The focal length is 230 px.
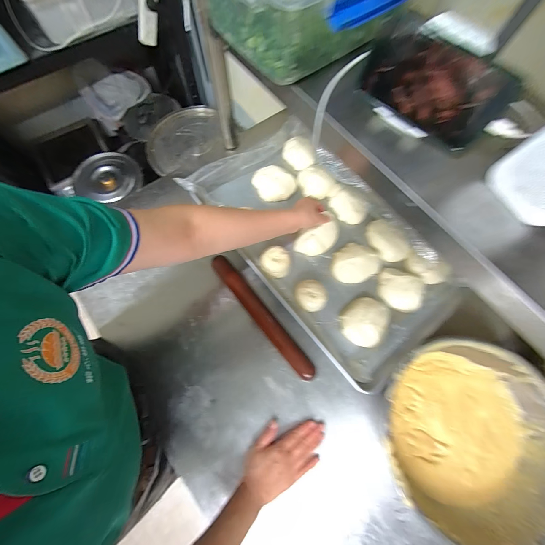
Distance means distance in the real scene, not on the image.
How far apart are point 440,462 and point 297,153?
740 millimetres

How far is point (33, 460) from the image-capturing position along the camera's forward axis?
0.543ft

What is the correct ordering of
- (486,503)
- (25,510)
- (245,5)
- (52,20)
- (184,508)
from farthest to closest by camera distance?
(184,508), (52,20), (486,503), (245,5), (25,510)

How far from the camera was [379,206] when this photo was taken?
22.47 inches

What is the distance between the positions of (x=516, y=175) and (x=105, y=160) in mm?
1584

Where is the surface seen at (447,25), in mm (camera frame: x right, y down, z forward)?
(178, -251, 239)

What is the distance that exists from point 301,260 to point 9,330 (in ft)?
1.569

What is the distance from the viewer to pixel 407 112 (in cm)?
29.1

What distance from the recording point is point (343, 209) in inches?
23.19

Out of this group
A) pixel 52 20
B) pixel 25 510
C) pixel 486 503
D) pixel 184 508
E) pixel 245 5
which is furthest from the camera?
pixel 184 508

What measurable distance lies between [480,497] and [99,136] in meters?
2.290

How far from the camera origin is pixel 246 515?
373 mm

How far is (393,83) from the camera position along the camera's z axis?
283 mm

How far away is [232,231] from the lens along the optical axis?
0.379 meters

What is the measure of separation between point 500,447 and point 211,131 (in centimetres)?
148.4

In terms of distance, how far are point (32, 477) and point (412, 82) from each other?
0.503m

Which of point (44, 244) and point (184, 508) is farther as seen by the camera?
point (184, 508)

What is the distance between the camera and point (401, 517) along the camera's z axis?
432 millimetres

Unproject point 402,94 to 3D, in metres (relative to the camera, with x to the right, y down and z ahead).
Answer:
(0.157, -0.216, 0.285)

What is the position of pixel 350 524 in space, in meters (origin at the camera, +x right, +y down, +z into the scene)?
(0.151, 0.488, 0.454)

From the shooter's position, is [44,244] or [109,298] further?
[109,298]

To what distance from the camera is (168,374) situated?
0.484m
